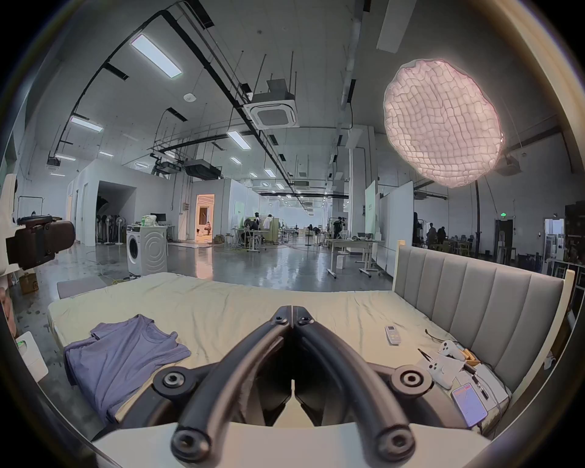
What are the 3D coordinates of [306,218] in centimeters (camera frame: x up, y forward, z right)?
(68.8, 762.5, 59.5)

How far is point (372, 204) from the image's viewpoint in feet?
12.969

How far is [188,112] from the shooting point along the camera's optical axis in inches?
186.81

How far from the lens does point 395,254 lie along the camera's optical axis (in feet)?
9.796

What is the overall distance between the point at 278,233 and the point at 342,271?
13.887ft

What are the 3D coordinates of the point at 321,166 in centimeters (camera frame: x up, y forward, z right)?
(329.4, 794.7, 142.6)

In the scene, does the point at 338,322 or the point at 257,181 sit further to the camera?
the point at 257,181

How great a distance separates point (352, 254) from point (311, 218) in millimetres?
2569

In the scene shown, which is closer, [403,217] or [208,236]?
[403,217]

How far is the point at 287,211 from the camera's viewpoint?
768.9 cm

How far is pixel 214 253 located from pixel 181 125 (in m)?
5.692

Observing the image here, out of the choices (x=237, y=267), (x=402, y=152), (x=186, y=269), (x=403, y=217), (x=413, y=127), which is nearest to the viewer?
(x=413, y=127)

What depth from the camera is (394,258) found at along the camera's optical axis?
9.948 feet

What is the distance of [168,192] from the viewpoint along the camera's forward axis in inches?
260.56

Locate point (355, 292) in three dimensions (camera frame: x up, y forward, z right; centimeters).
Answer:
(-42.1, 114.2, 45.2)

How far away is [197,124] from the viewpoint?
557.0 centimetres

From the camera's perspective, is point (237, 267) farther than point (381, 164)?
No

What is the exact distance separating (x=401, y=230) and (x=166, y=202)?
8831mm

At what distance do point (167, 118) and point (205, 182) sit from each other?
349.8 centimetres

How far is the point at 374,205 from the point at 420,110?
11.169 feet

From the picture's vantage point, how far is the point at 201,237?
7.309 meters

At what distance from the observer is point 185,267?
3357mm

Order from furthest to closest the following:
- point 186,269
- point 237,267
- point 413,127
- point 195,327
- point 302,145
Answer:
point 302,145
point 237,267
point 186,269
point 413,127
point 195,327
